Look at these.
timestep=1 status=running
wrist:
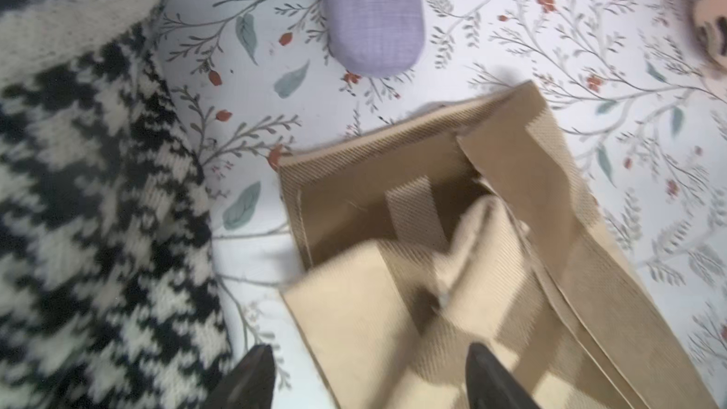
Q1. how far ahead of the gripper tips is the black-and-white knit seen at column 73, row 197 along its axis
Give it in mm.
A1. 32

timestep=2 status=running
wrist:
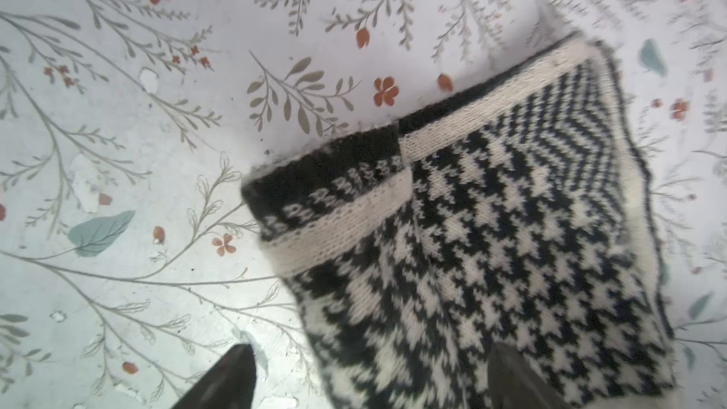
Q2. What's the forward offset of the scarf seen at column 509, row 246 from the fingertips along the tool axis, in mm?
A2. 103

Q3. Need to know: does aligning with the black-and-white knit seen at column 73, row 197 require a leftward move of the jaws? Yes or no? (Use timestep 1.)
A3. Yes

